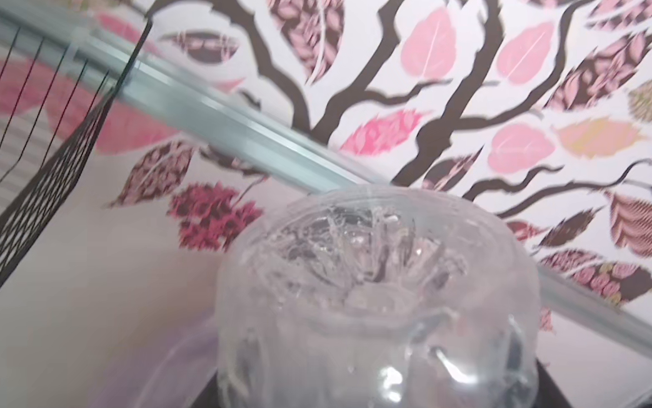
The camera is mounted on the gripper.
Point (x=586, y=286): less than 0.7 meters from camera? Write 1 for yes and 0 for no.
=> 1
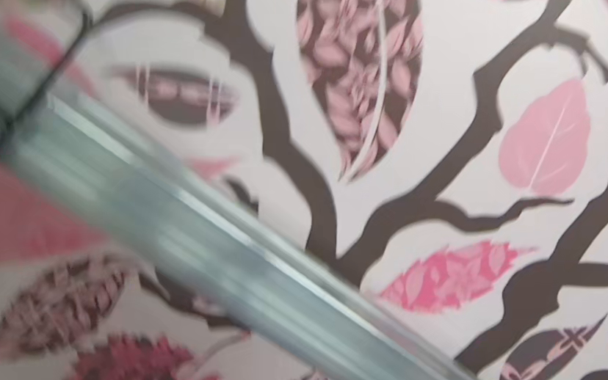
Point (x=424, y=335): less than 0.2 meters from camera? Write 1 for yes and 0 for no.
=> 0
